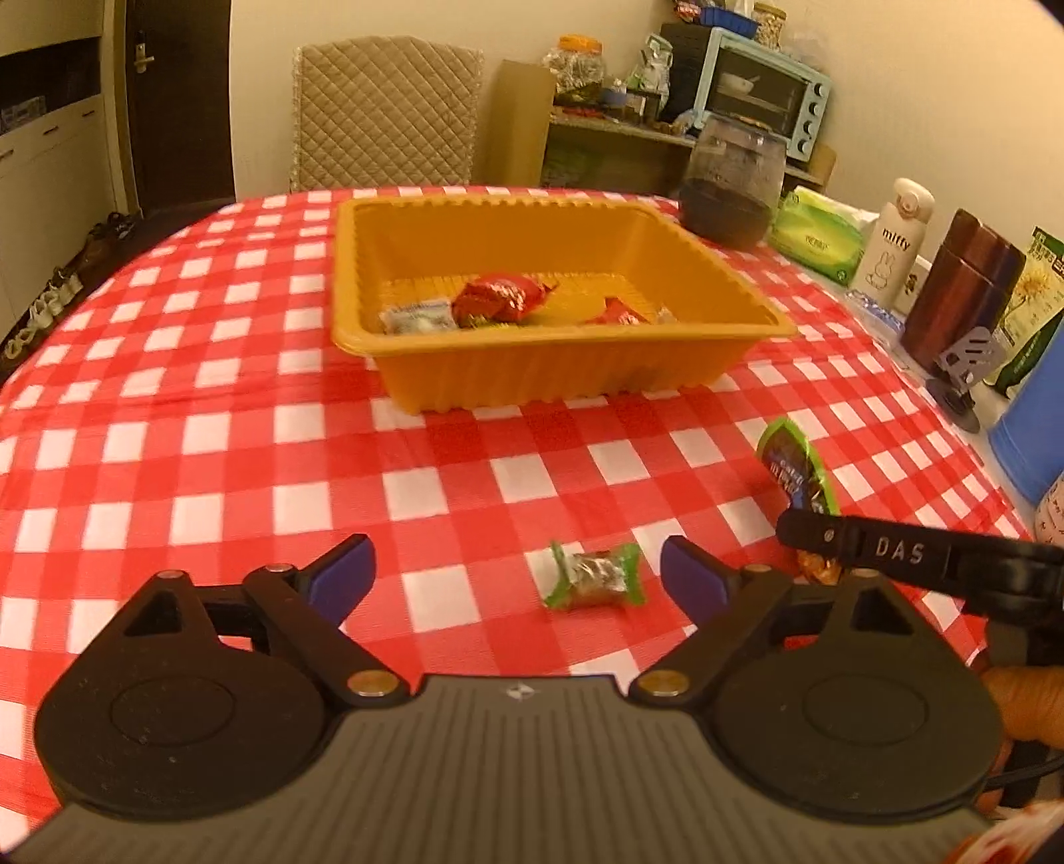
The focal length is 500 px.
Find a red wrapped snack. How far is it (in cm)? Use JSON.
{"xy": [499, 298], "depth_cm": 32.7}
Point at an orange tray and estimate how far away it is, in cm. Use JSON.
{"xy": [505, 385], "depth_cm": 27.0}
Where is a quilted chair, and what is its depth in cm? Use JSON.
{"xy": [386, 120], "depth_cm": 95.5}
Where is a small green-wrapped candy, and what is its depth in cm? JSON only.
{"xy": [592, 574], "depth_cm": 19.8}
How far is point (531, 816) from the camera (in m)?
0.04
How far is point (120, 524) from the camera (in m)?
0.19
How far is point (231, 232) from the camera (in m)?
0.43
